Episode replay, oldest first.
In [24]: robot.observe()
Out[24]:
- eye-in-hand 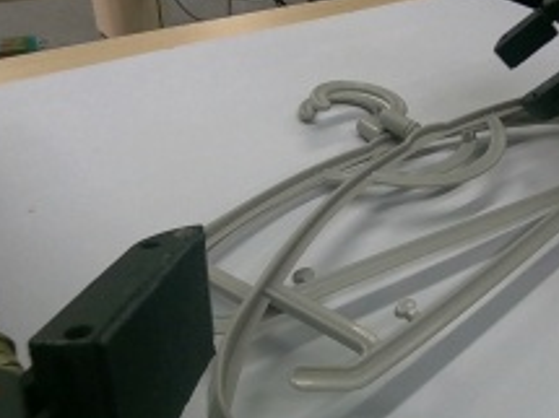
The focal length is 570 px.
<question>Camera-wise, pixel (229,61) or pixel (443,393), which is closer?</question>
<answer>pixel (443,393)</answer>
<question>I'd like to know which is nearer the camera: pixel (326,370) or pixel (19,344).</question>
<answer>pixel (326,370)</answer>
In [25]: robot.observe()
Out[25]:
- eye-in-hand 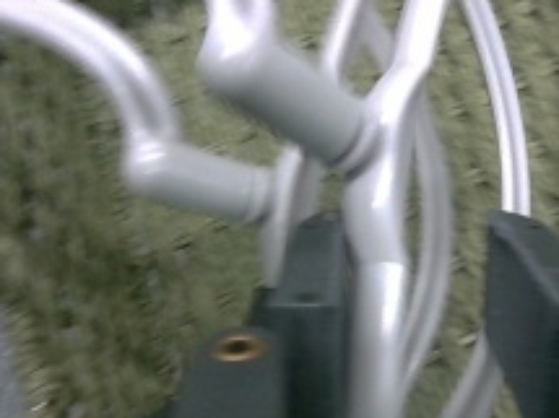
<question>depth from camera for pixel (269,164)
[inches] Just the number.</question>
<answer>8</answer>
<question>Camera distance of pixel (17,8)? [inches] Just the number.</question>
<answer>5</answer>
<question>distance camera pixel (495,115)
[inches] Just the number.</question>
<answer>7</answer>
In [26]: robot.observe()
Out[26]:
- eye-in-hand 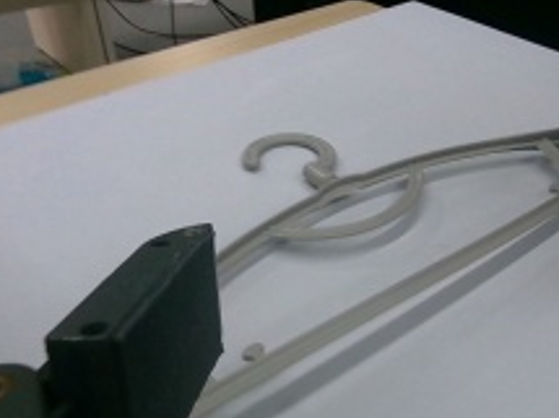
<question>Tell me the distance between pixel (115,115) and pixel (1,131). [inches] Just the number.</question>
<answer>3</answer>
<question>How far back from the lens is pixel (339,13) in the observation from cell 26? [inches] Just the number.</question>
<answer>28</answer>
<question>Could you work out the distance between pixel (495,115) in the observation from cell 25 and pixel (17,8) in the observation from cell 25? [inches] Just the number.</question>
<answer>6</answer>
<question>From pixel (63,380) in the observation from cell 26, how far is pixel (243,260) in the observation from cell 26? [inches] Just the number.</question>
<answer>10</answer>
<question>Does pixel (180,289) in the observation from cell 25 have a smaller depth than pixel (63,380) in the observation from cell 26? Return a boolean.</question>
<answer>false</answer>
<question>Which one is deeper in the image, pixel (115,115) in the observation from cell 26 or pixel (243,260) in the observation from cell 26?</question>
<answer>pixel (115,115) in the observation from cell 26</answer>
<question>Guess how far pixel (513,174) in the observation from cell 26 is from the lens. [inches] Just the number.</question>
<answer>15</answer>
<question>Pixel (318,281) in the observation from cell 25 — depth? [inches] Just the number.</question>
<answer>3</answer>
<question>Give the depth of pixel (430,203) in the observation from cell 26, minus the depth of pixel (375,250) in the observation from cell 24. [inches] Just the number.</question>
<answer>3</answer>
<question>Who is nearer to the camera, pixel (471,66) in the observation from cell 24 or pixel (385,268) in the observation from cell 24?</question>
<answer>pixel (385,268) in the observation from cell 24</answer>
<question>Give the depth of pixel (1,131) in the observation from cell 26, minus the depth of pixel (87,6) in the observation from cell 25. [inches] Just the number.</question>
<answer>8</answer>
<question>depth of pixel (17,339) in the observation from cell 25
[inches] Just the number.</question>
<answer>5</answer>
